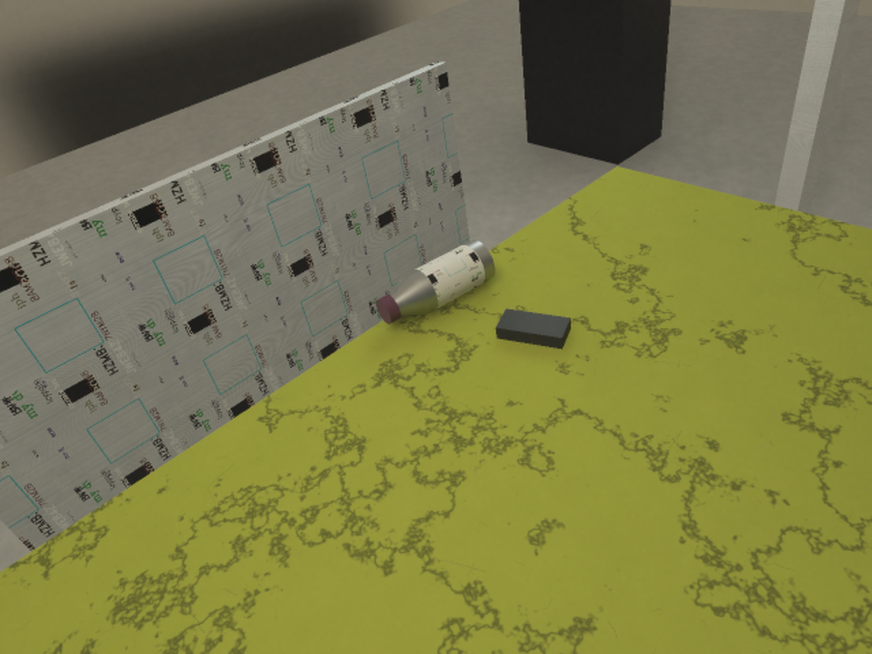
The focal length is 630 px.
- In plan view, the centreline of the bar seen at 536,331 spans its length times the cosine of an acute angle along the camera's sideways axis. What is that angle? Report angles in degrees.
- 24 deg.
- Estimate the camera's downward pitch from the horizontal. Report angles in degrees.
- 38 deg.
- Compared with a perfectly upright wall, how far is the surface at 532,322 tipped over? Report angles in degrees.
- 90 deg.
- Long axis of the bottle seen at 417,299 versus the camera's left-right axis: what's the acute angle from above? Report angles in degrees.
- 36 deg.
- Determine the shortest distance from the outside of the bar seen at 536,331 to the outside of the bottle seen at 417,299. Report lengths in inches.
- 2 inches.
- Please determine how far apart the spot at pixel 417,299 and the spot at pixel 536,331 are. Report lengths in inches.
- 5 inches.
